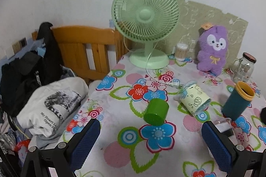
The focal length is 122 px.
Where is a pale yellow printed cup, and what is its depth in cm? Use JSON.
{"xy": [194, 100], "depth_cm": 28.5}
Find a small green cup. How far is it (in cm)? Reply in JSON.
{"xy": [156, 112], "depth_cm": 25.9}
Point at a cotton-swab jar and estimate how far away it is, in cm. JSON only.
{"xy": [181, 49], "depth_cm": 52.0}
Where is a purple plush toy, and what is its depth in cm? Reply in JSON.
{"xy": [213, 50], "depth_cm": 44.2}
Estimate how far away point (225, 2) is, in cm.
37.5
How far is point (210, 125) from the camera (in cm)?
9.7
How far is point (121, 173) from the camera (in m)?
0.19
